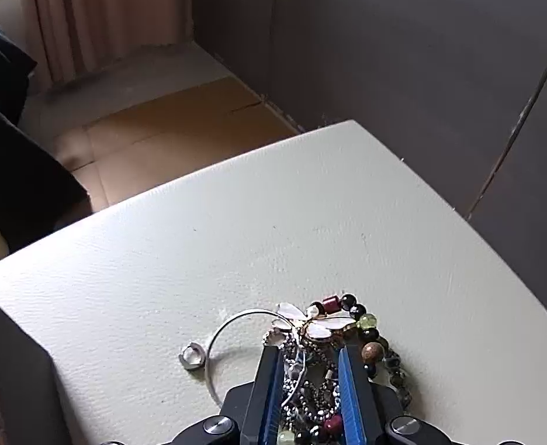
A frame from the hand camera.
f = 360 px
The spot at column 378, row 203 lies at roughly 22.4 cm from the camera.
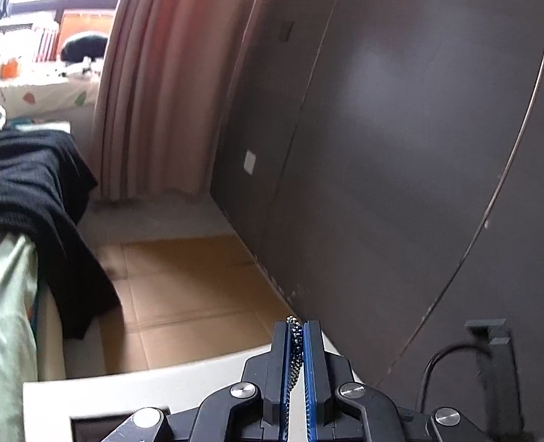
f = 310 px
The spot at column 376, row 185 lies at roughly 77.7 cm from the camera.
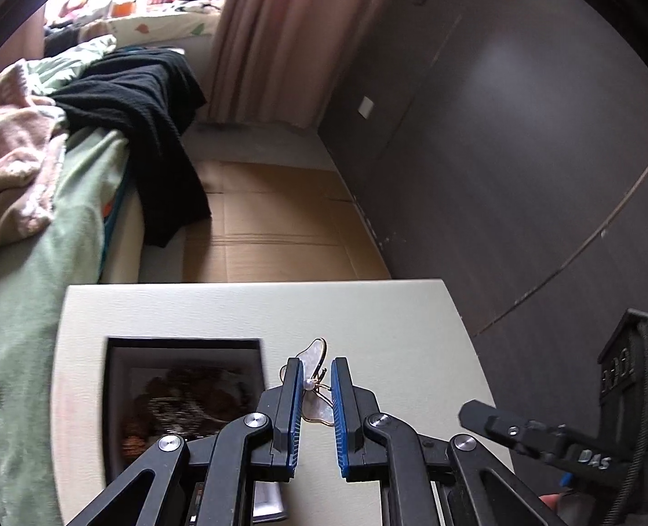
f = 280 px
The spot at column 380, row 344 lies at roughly 26.2 cm from the camera.
